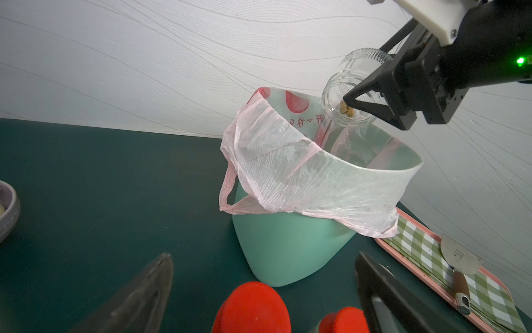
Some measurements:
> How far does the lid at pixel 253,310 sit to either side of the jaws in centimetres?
left 0.8 centimetres
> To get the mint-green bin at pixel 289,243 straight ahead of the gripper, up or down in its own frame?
down
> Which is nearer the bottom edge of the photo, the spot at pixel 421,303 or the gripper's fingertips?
the spot at pixel 421,303
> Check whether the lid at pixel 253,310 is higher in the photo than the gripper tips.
no
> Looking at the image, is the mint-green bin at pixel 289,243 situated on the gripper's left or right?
right
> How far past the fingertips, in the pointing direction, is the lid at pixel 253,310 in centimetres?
3.1 centimetres
